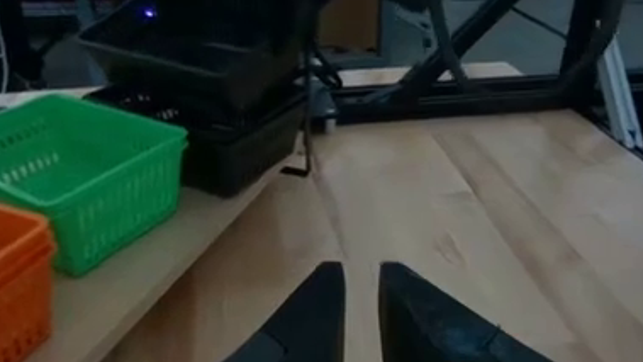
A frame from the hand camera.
| up/down move to align with the black basket at (185, 38) (tool frame) | 2.1 cm up |
| the green basket at (65, 157) horizontal side vs hand | left |
| the black basket at (185, 38) left/right from fingers | 13.0 cm to the left |
